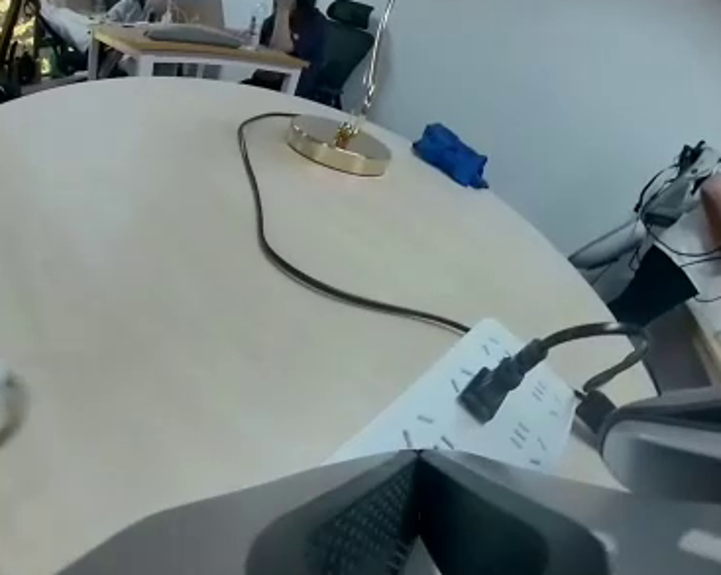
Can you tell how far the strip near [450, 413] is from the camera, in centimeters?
12.9 cm
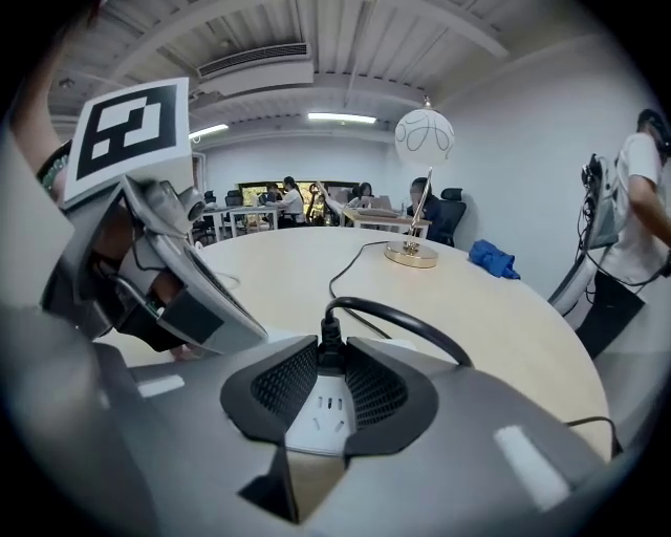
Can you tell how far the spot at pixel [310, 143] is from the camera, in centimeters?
296.2 cm
